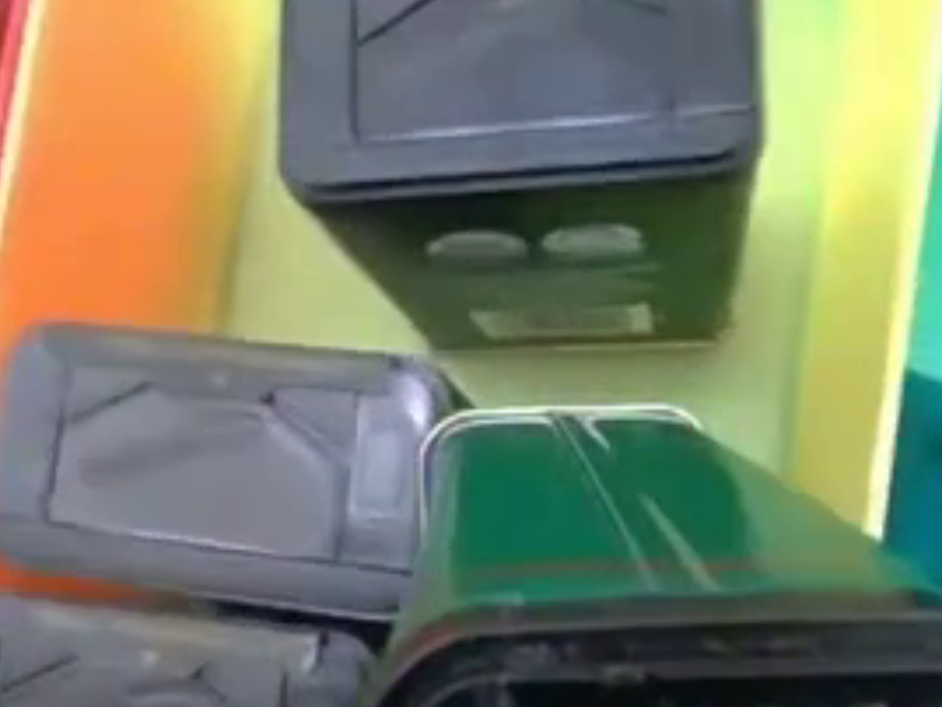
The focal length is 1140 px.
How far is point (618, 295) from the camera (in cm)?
17.2
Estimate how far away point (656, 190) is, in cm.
13.3
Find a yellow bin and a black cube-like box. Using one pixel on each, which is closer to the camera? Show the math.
Yellow bin: pixel (145, 222), depth ~ 19.4 cm
Black cube-like box: pixel (520, 68), depth ~ 13.2 cm
Depths: 13.2 < 19.4
Closer to the camera: black cube-like box
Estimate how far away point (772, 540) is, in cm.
8.0
